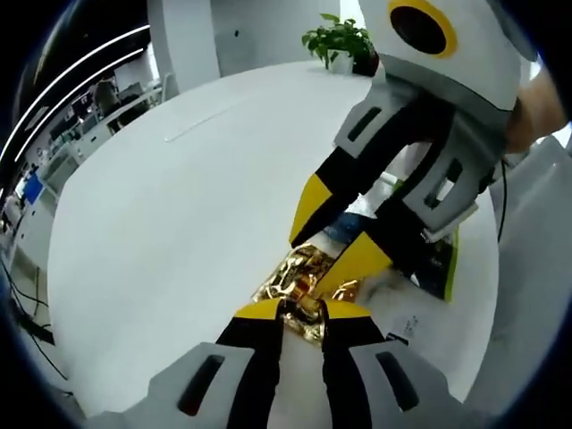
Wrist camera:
farther item, the crumpled gold foil packet at 299,279 vs the spot at 187,108 = the spot at 187,108
the white printed sheet at 407,327 depth (from camera) = 10 cm
depth to the round white table at 152,232 = 17 cm
the spot at 220,135 vs the spot at 316,145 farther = the spot at 220,135
3D distance between the round white table at 152,232 and the crumpled gold foil packet at 299,279 = 17 cm
the spot at 258,59 depth value = 224 cm
viewer distance to the spot at 427,186 = 7 cm
